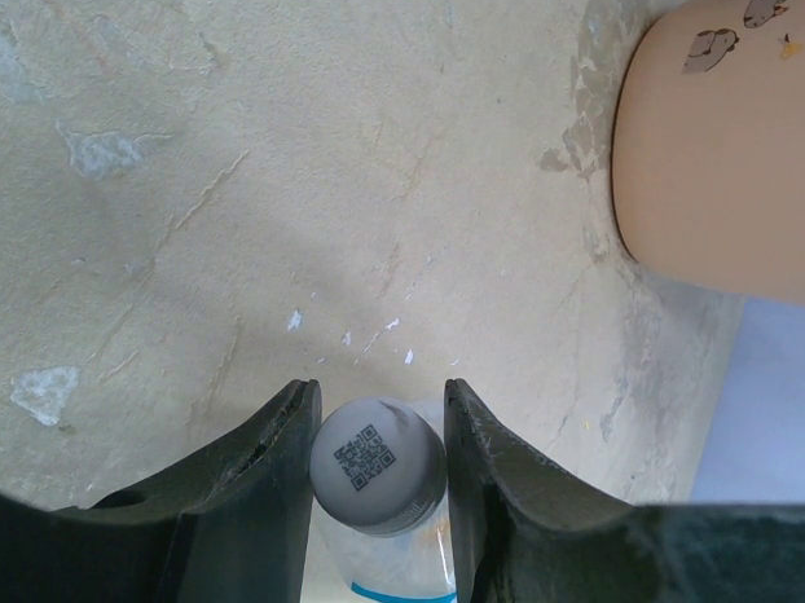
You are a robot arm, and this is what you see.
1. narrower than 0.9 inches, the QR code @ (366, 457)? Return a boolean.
true
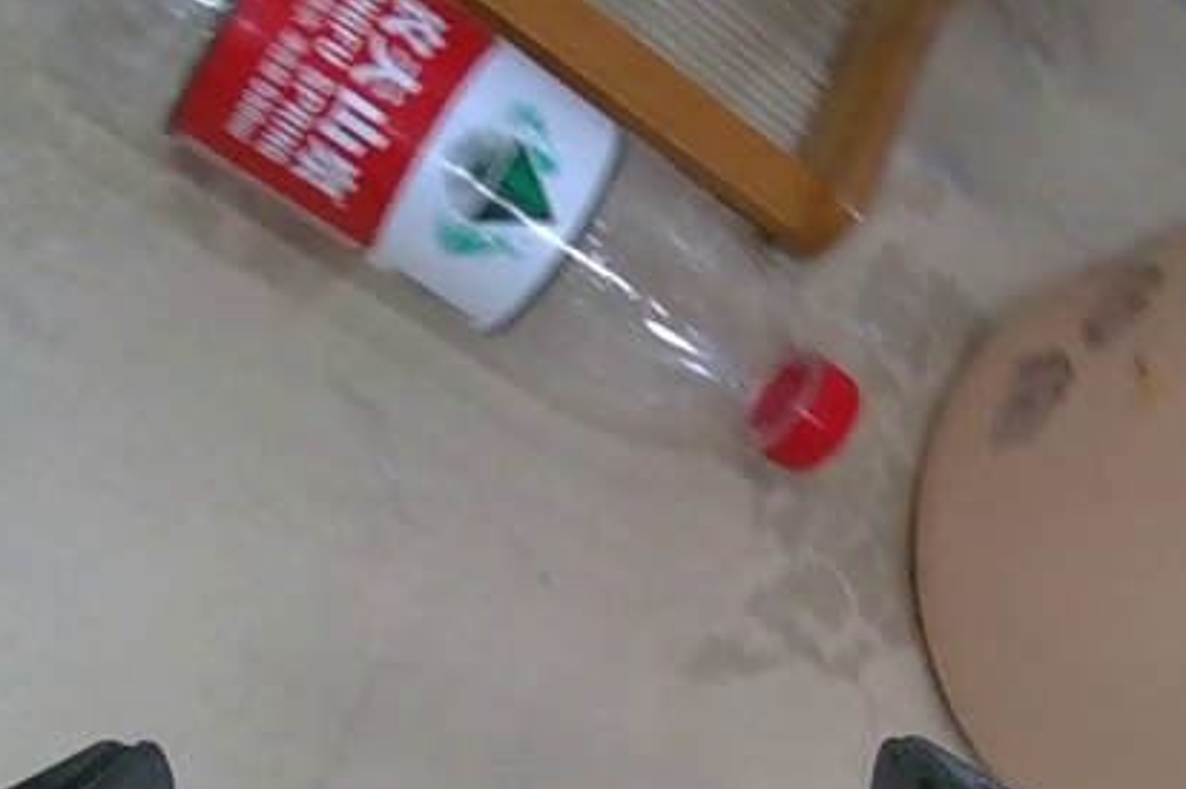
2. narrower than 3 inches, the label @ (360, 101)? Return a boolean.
true
